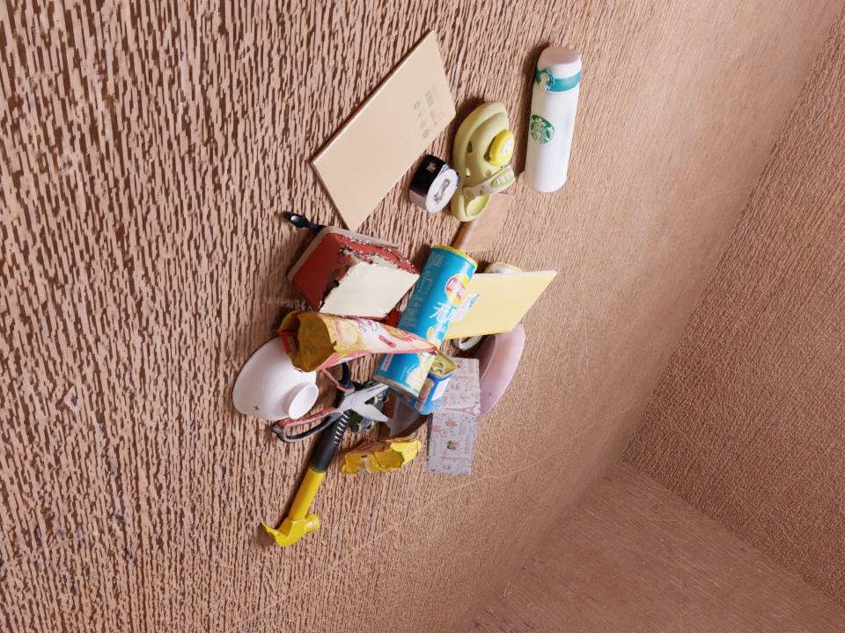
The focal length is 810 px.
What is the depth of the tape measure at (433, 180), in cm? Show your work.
Opposite edges: (446, 162), (420, 207)
Physical size ≈ 6.8 cm
Size in the image = √((446 - 420)² + (207 - 162)²) = 52 px
Distance = focal length · physical size / size in the image = 810 · 6.8 / 52 = 105.9 cm
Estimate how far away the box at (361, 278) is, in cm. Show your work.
Opposite edges: (310, 243), (393, 307)
Physical size ≈ 12.8 cm
Size in the image = √((393 - 310)² + (307 - 243)²) = 105 px
Distance = focal length · physical size / size in the image = 810 · 12.8 / 105 = 98.7 cm
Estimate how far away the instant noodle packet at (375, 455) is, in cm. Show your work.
Opposite edges: (342, 458), (419, 451)
Physical size ≈ 12.1 cm
Size in the image = √((419 - 342)² + (458 - 451)²) = 77 px
Distance = focal length · physical size / size in the image = 810 · 12.1 / 77 = 127.3 cm
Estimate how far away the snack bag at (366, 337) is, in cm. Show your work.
Opposite edges: (277, 331), (435, 352)
Physical size ≈ 20.1 cm
Size in the image = √((435 - 277)² + (352 - 331)²) = 159 px
Distance = focal length · physical size / size in the image = 810 · 20.1 / 159 = 102.4 cm
